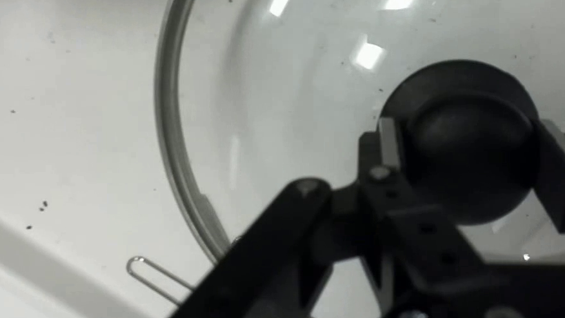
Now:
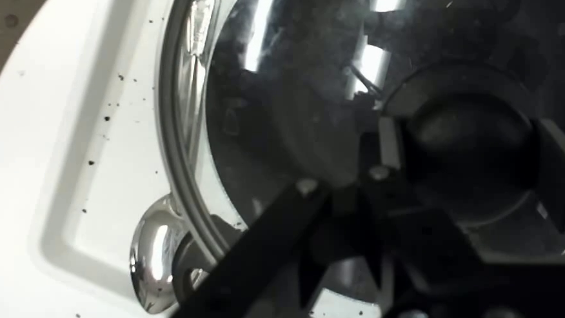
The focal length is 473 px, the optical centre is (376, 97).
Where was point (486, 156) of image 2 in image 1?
moved
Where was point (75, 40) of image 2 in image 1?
out of view
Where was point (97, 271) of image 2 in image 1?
out of view
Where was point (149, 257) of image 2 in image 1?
out of view
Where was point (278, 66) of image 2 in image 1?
out of view
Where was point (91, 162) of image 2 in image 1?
out of view
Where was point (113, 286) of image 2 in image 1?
out of view
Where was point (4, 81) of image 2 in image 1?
out of view
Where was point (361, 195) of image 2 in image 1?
on the gripper
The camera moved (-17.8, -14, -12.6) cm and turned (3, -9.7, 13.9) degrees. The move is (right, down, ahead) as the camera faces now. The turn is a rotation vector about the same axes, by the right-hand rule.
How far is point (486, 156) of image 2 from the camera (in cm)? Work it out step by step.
Match in image 1: it moved, so can't triangulate
Depth by eye ≈ 15.1 cm
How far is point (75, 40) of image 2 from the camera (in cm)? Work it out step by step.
Match in image 1: out of view, so can't triangulate
Depth by eye ≈ 41.4 cm
